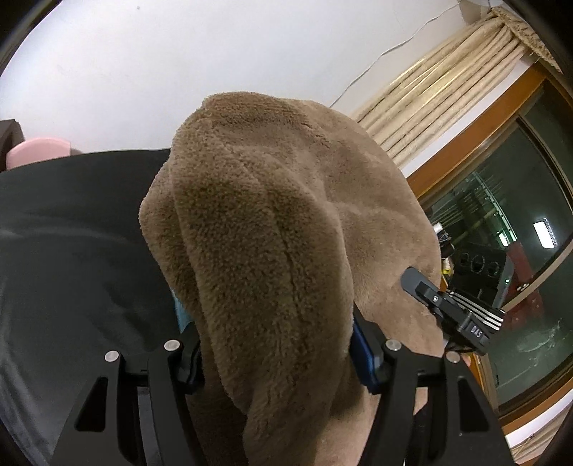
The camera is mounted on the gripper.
The brown fleece garment at column 272, row 222 is how far from the camera? Tell me briefly.
=> 0.073 m.
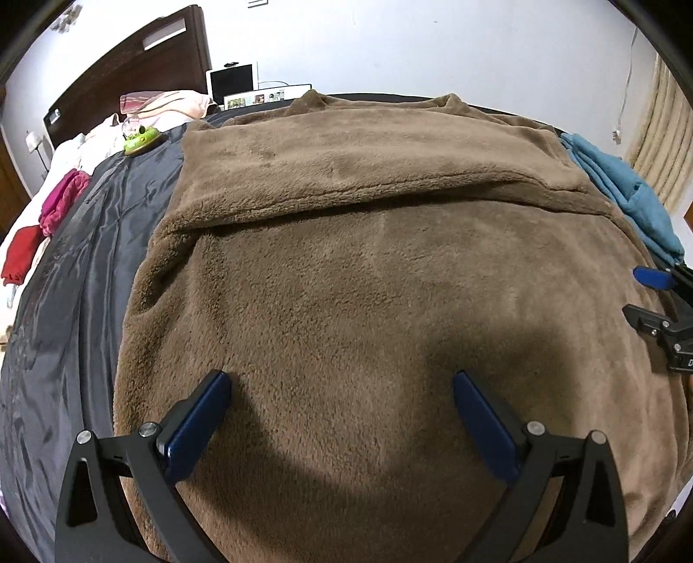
The white tablet at column 232, row 82 is how far from the camera? Tell me briefly.
=> 0.646 m.
